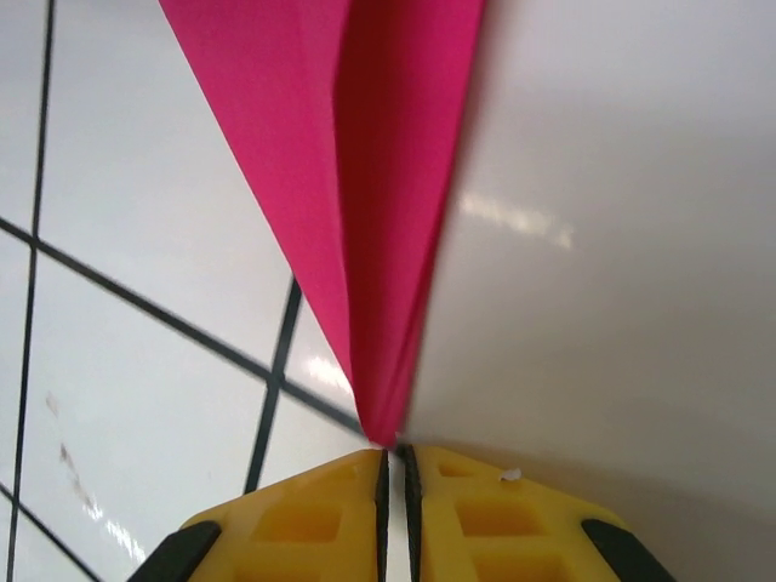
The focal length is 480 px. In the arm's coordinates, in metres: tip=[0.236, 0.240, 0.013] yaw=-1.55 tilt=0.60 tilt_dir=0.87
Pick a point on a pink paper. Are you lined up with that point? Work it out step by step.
Pink paper: at (335, 96)
Where the gripper would land if lowered vertically: (404, 466)
Error right in the picture ≈ -0.010 m
Error up in the picture ≈ 0.072 m
Picture right, in the arm's axes = (cos(yaw), sin(yaw)) = (cos(-1.55), sin(-1.55)) = (0.021, -1.000)
Picture up, in the arm's axes = (-sin(yaw), cos(yaw)) = (1.000, 0.021)
Move = error right * picture right + error up * picture up = -0.010 * (0.021, -1.000) + 0.072 * (1.000, 0.021) = (0.072, 0.012) m
Target = tip + move = (0.236, 0.240) + (0.072, 0.012) = (0.308, 0.252) m
Length of the move = sqrt(0.072^2 + 0.012^2) = 0.073 m
Lined up (within 0.02 m)? 0.073 >= 0.02, so no
